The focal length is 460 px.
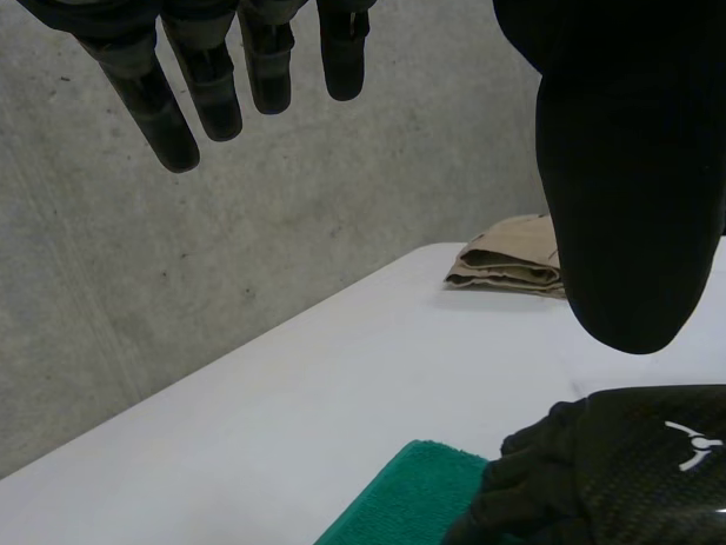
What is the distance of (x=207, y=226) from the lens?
0.699m

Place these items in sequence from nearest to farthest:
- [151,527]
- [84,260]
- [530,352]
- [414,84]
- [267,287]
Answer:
[151,527]
[530,352]
[84,260]
[267,287]
[414,84]

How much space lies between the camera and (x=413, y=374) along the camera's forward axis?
50.9cm

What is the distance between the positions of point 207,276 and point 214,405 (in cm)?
21.4

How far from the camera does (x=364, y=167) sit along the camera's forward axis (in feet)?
2.970

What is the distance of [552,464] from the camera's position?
0.207 m

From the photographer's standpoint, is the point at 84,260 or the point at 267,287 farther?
the point at 267,287

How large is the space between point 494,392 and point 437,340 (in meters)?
0.137

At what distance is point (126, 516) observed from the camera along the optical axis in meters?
0.410

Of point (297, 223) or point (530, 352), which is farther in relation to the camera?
point (297, 223)

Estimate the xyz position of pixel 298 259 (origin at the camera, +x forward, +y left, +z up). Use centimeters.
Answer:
(81.2, 11.4, 2.3)

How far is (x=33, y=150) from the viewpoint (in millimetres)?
549

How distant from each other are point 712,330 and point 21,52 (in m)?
0.807

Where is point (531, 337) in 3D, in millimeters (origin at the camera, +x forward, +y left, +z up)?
(515, -187, -72)

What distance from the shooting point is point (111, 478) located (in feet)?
1.560

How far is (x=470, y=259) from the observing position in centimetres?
67.7

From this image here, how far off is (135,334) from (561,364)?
543mm

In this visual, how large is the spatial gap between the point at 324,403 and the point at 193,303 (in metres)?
0.298

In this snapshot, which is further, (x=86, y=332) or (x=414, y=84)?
(x=414, y=84)

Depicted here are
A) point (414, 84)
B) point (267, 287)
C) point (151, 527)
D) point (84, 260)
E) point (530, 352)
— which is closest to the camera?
point (151, 527)

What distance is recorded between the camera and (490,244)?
0.651m

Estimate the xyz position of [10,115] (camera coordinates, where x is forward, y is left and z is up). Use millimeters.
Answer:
(532, 413, 183)

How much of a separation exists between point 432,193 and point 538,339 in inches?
23.52
